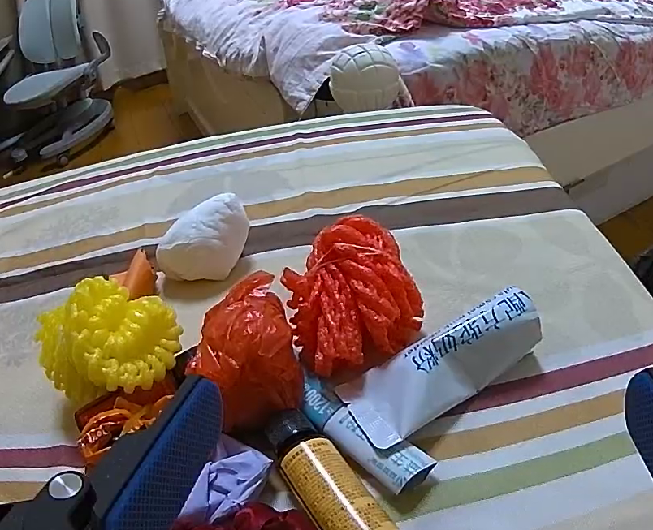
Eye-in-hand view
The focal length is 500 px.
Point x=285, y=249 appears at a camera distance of 12.0 in.
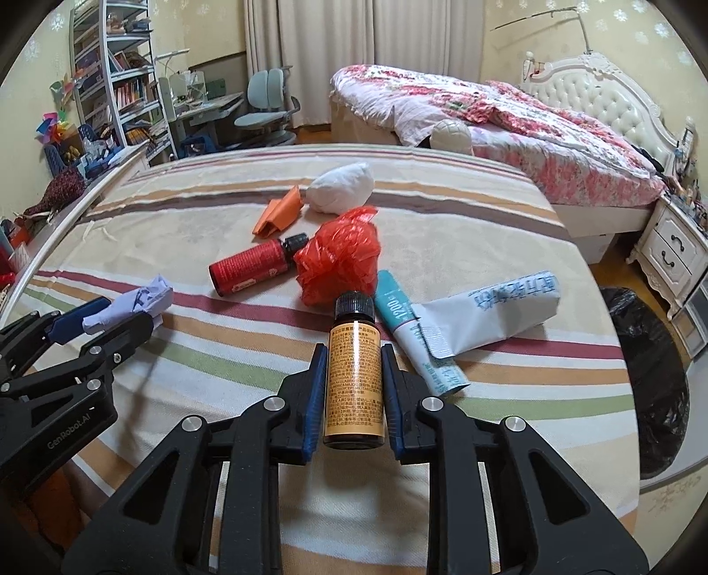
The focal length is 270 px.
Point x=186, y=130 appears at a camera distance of 63.7 in.
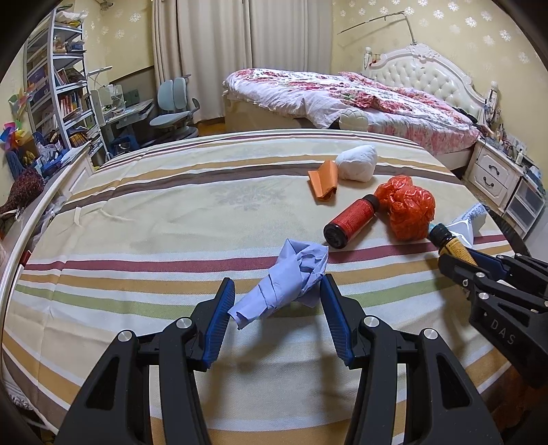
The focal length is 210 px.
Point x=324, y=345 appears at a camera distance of 4.5 in.
